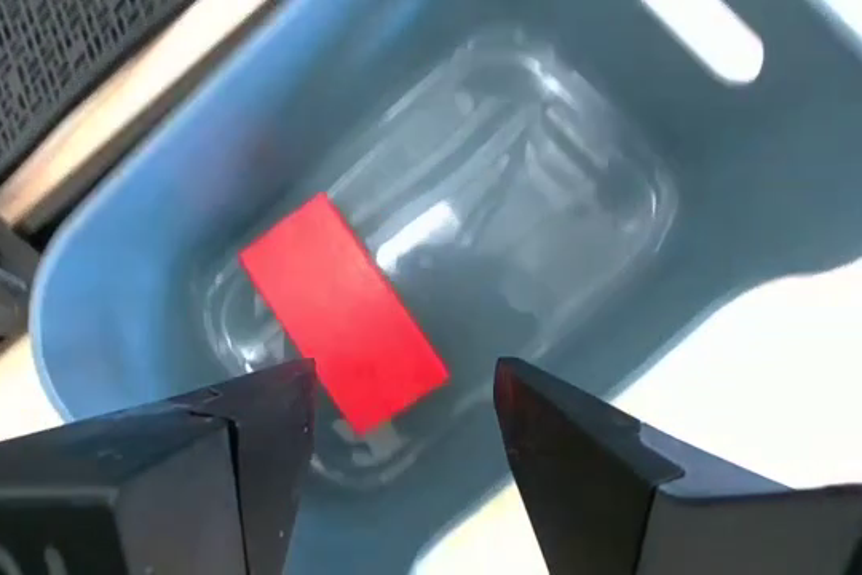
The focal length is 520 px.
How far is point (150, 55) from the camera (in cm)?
15.9
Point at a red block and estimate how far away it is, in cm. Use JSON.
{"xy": [345, 313], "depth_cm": 13.2}
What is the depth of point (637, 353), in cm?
11.6
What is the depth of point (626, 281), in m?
0.140
